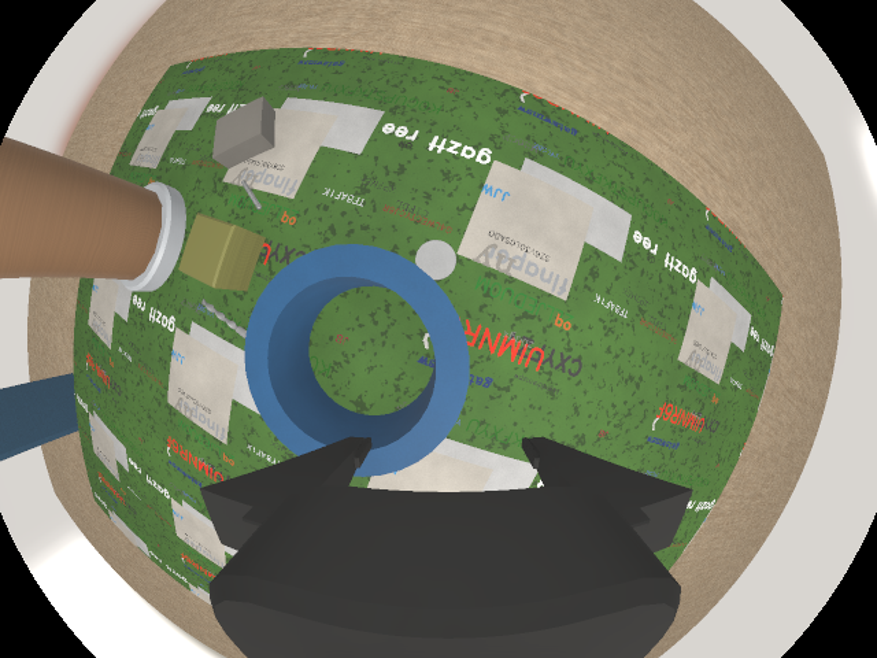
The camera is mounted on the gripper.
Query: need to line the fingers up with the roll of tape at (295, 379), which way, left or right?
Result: left
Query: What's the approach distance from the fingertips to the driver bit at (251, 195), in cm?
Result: 4.2
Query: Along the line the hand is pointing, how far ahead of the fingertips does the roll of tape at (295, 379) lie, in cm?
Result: 2.4
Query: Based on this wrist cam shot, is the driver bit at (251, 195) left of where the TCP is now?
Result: yes
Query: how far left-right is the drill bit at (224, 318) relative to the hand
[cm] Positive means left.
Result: +14.6
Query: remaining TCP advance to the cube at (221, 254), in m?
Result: 0.009
